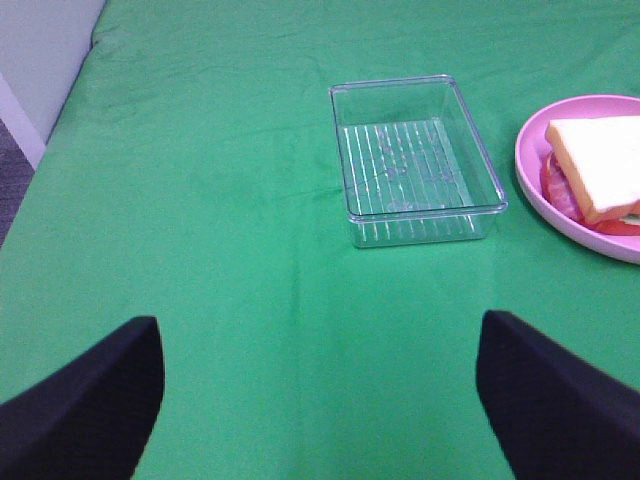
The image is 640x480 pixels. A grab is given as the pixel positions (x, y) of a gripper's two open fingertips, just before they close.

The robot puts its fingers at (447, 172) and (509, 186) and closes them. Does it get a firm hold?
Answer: Yes

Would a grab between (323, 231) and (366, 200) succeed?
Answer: Yes

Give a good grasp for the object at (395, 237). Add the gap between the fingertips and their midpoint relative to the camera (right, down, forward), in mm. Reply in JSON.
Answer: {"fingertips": [[441, 161], [504, 167]], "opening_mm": 59, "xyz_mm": [150, -53, 482]}

